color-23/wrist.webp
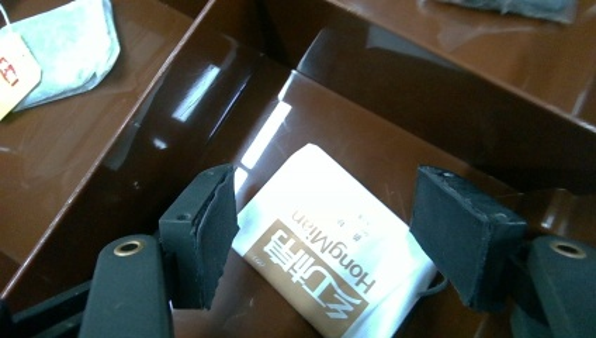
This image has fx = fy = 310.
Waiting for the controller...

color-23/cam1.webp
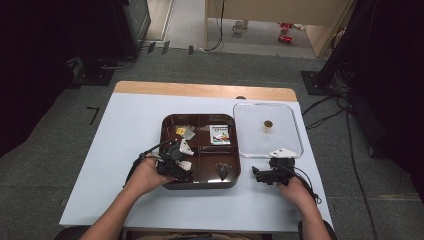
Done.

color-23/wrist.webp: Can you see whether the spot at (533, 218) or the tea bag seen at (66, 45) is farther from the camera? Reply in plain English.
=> Between the spot at (533, 218) and the tea bag seen at (66, 45), the object deeper in the scene is the tea bag seen at (66, 45).
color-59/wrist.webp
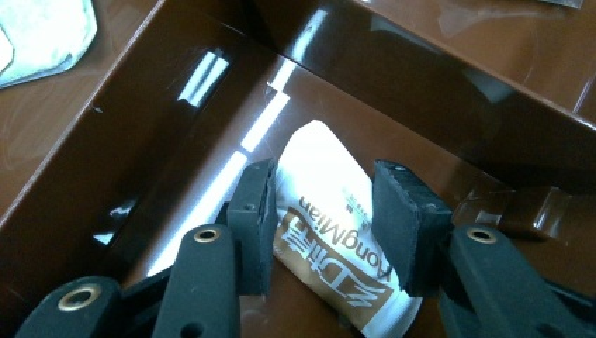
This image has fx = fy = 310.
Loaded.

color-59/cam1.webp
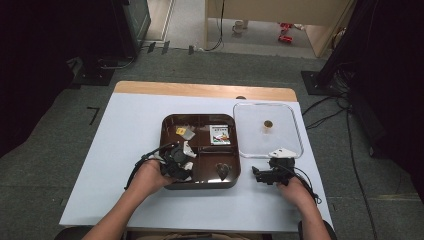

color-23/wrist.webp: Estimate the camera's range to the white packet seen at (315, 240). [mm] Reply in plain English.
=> Along the camera's viewing axis, the white packet seen at (315, 240) is 110mm out.
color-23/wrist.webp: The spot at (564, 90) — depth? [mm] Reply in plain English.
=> The distance from the camera to the spot at (564, 90) is 122mm.
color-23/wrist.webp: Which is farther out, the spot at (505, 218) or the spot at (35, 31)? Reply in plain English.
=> Ranking the spot at (505, 218) and the spot at (35, 31) by depth, the farther comes out as the spot at (35, 31).
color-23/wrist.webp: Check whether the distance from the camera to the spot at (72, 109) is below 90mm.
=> No.
